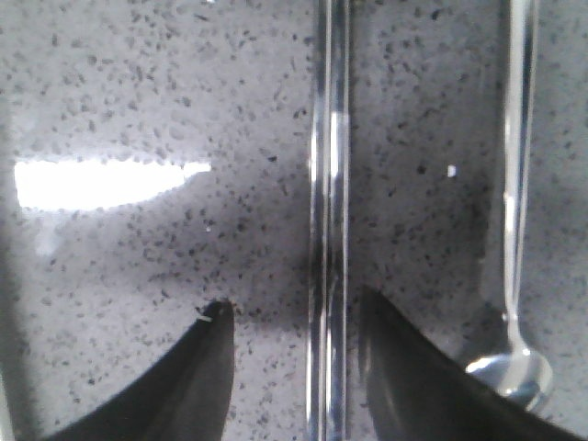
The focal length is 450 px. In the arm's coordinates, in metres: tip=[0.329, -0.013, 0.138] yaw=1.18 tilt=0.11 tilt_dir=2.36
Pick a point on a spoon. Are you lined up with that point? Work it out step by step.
Spoon: pixel (519, 372)
Where the gripper would land: (298, 293)
Offset right in the picture ≈ 0.073 m
Offset up in the picture ≈ -0.032 m
Picture right, in the arm's axes = (cos(yaw), sin(yaw)) = (cos(1.18), sin(1.18)) = (0.381, 0.925)
Picture up, in the arm's axes = (-sin(yaw), cos(yaw)) = (-0.925, 0.381)
Move = offset right × picture right + offset up × picture up = 0.073 × (0.381, 0.925) + (-0.032) × (-0.925, 0.381) = (0.057, 0.055) m
Target = tip + move = (0.329, -0.013) + (0.057, 0.055) = (0.386, 0.042) m
Distance to move = √(0.057² + 0.055²) = 0.079 m
Lined up (within 0.02 m)? 0.079 ≥ 0.02, so no
